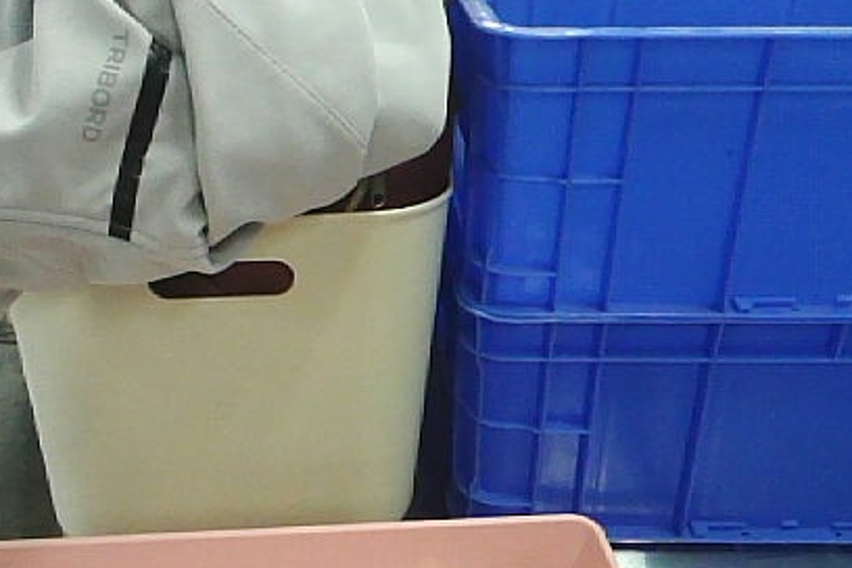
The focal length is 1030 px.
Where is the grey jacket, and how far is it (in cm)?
(199, 32), 41.1 cm
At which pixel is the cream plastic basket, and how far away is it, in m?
(312, 401), 0.586 m
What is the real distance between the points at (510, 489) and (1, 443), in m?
0.376
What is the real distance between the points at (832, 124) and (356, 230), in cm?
25.5
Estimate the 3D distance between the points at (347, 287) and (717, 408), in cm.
23.9
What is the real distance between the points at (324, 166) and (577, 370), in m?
0.225
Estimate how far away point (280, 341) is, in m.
0.567
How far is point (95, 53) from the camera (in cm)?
41.8
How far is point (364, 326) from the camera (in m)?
0.565
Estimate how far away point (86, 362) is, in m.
0.561
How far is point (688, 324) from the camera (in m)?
0.582
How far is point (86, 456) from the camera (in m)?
0.594
